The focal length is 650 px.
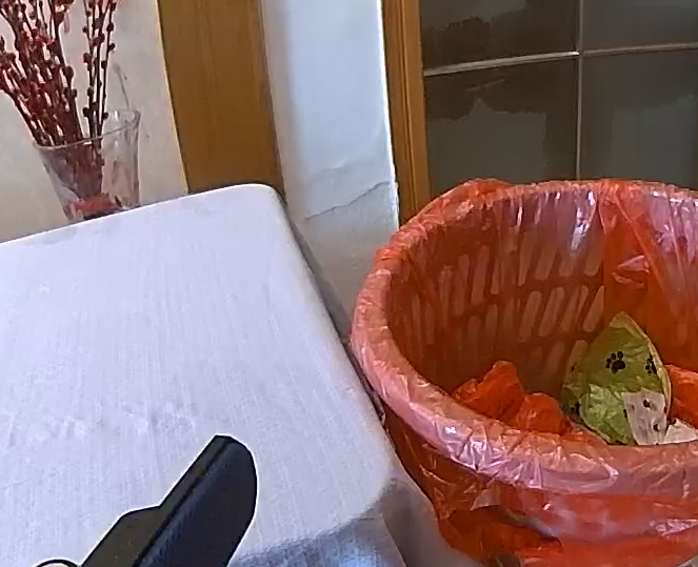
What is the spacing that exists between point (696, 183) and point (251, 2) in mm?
1386

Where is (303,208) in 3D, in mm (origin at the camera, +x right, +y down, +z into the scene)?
(-81, -128, 1133)

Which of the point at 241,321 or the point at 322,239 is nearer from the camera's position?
the point at 241,321

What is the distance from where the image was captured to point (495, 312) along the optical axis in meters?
0.461

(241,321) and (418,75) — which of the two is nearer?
(241,321)

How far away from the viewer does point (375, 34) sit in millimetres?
1013

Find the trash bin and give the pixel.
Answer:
[611, 442]

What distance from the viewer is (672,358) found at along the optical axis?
446mm

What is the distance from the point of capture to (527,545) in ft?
0.889

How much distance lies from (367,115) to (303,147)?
0.122 m

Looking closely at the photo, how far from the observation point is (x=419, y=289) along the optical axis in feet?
1.306

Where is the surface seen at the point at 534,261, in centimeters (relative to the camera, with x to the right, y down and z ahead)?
(13.4, -1.6, 45.8)

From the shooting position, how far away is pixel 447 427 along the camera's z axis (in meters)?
0.264

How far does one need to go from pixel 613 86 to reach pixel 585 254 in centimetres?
121.7

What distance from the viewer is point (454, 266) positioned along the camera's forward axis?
1.407 feet

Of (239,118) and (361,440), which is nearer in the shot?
(361,440)

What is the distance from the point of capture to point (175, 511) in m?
0.092

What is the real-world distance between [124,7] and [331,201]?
489mm
